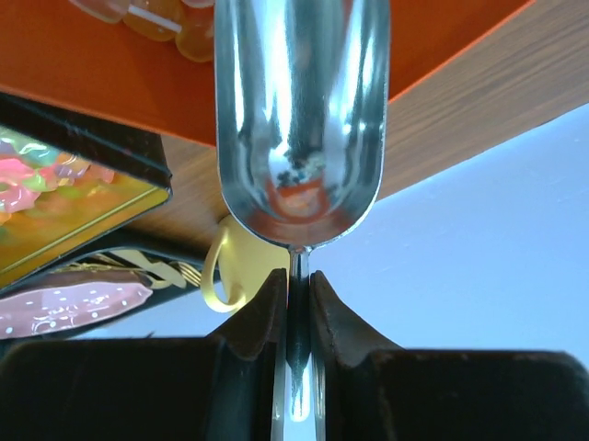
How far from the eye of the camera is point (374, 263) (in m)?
0.48

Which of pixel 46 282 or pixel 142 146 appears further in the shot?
pixel 46 282

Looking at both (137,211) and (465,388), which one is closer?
(465,388)

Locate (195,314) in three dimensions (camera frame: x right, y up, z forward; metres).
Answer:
(-0.177, -0.147, 0.601)

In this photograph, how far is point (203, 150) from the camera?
0.812ft

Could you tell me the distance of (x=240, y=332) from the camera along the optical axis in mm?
78

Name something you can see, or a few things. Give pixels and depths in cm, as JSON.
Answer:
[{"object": "scoop", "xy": [298, 119], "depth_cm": 11.4}, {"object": "orange tray", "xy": [93, 82], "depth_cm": 11.5}]

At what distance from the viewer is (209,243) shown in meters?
0.43

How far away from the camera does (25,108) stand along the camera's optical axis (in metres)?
0.12

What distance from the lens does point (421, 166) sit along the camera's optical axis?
417 millimetres

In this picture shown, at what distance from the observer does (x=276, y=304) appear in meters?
0.10

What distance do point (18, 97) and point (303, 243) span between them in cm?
10.3

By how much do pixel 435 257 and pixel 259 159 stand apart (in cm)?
38.1

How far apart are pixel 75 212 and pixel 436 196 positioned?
396mm

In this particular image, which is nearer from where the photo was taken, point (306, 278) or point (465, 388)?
point (465, 388)

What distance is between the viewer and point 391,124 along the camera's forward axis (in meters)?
0.30

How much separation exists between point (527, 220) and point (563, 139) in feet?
0.33

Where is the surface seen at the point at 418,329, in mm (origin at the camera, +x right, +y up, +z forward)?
(143, -127, 444)
